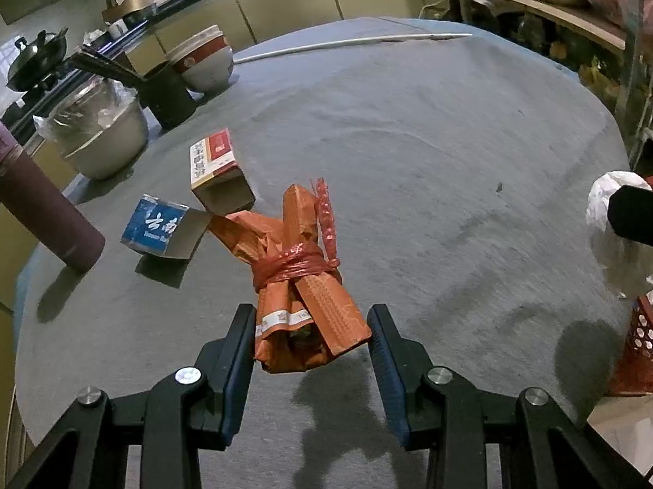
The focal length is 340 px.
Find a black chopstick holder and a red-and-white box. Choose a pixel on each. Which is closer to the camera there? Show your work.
Black chopstick holder: pixel (169, 94), depth ≈ 49.5 cm
Red-and-white box: pixel (218, 170), depth ≈ 29.3 cm
Comparison: 29.3 < 49.5
Answer: red-and-white box
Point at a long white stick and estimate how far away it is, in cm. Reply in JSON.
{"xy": [354, 42], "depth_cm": 51.4}
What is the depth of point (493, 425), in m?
0.06
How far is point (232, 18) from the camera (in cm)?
130.6
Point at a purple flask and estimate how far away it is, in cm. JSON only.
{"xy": [32, 197], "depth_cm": 27.4}
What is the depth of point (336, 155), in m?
0.33
